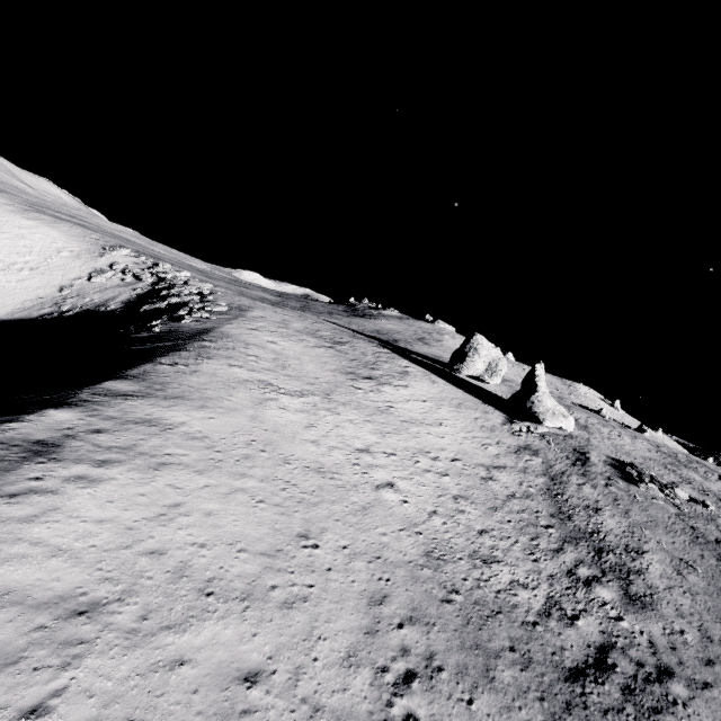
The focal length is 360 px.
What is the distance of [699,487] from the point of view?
35.0 meters

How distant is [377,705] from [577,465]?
29.6 metres

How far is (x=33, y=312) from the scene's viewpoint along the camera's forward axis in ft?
137

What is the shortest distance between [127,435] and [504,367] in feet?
150

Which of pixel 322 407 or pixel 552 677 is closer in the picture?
pixel 552 677

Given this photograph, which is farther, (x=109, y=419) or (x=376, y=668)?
(x=109, y=419)

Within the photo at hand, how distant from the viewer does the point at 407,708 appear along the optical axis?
9859mm

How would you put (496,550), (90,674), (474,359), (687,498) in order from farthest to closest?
(474,359)
(687,498)
(496,550)
(90,674)

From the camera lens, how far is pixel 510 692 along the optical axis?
11.7 meters

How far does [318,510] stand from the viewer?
16.1m

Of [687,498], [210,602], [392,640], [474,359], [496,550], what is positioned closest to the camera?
[210,602]

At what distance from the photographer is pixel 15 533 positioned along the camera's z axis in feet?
30.1

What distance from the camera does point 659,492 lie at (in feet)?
99.7

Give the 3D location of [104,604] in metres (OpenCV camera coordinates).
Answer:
(-6.18, 5.88, 8.70)

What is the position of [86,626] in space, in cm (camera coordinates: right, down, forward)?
(-616, 599, 810)

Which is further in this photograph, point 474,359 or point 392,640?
point 474,359

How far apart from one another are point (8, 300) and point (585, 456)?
220 ft

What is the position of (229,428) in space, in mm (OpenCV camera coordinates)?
(-6741, 3501, 18516)

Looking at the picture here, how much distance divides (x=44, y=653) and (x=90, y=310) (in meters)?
43.3

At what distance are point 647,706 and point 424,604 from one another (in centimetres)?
858

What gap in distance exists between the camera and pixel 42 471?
11.3 meters

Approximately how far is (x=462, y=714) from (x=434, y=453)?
55.5 feet

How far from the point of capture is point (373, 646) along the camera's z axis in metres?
11.2
